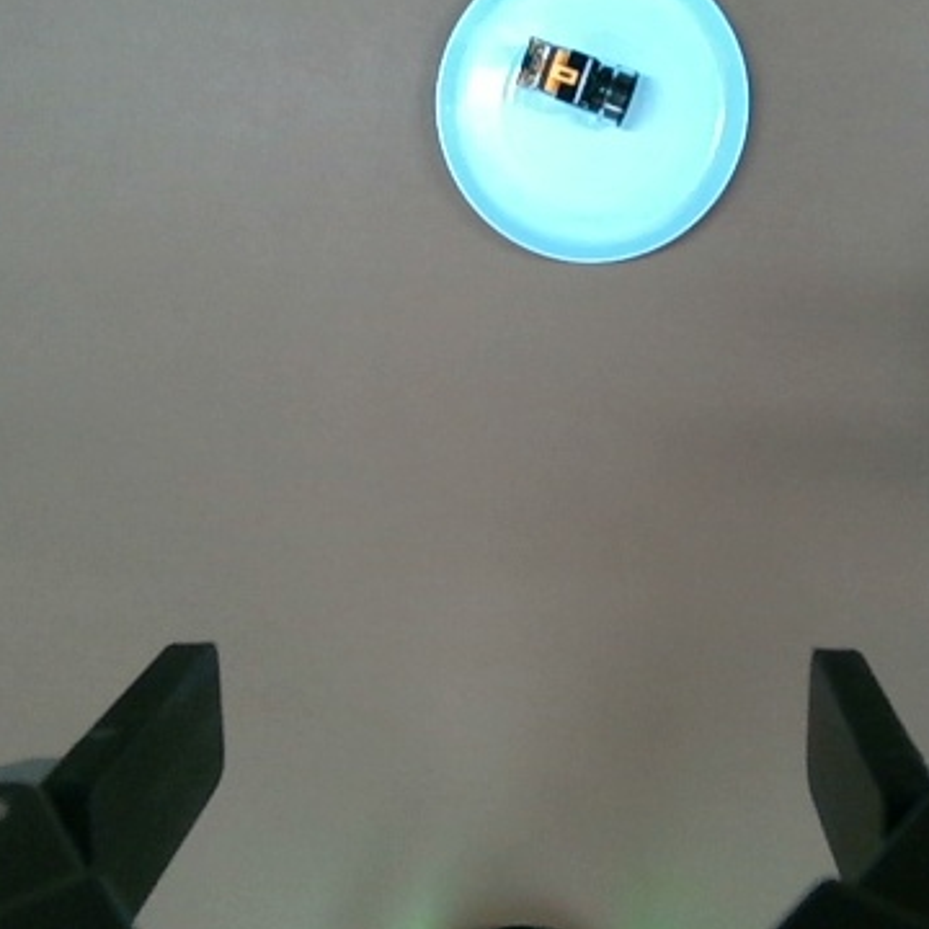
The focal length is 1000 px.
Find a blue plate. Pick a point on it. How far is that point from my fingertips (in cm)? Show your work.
Where the fingertips would meet: at (515, 704), depth: about 16.4 cm
Blue plate: at (579, 187), depth: about 61.0 cm
Ahead = object depth - fingertip depth = 61.0 - 16.4 = 44.6 cm
Right of the fingertips: about 1.1 cm
Down from the fingertips: about -14.7 cm
Distance = sqrt(ahead^2 + right^2 + down^2) = sqrt(44.6^2 + 1.1^2 + (-14.7)^2) = 47.0 cm
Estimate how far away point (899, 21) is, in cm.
59.4
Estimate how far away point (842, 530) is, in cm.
64.5
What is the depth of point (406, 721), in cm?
67.7
